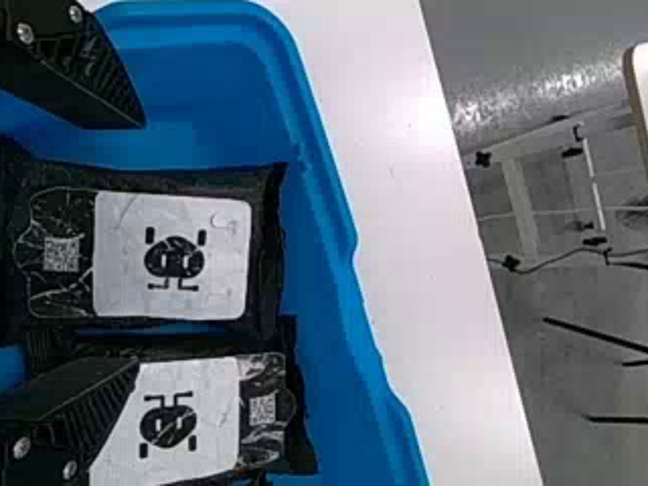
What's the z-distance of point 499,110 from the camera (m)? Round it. 1.7 metres.
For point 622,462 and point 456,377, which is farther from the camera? Point 622,462.
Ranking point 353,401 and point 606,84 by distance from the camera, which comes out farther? Point 606,84.
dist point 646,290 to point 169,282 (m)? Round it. 2.8 metres.
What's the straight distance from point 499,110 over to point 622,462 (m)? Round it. 1.7 metres.
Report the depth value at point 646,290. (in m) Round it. 2.3 metres.
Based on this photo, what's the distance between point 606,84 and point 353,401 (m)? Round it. 2.6 metres.
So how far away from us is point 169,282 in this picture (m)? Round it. 0.2 metres.
